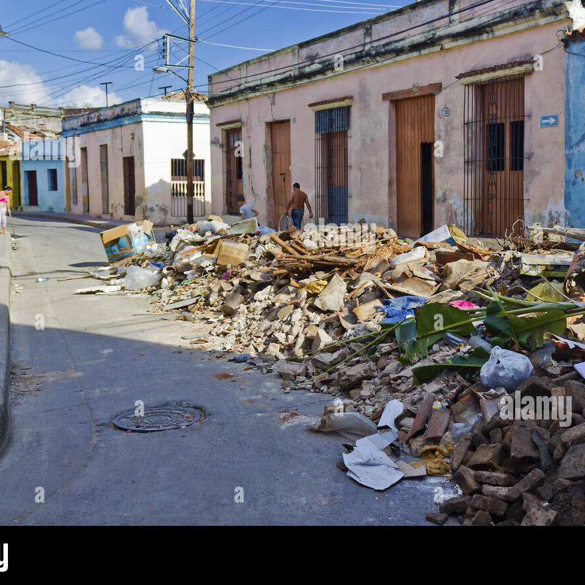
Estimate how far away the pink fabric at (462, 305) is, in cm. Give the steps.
Edge pixels: (449, 304), (478, 305)
True span ≈ 29.1 cm
Span in pixels = sqrt((478 - 449)^2 + (305 - 304)^2) = 29 px
Focal length ≈ 680 px
Distance = focal length * true span / span in pixels = 680 * 29.1 / 29 = 682.3 cm
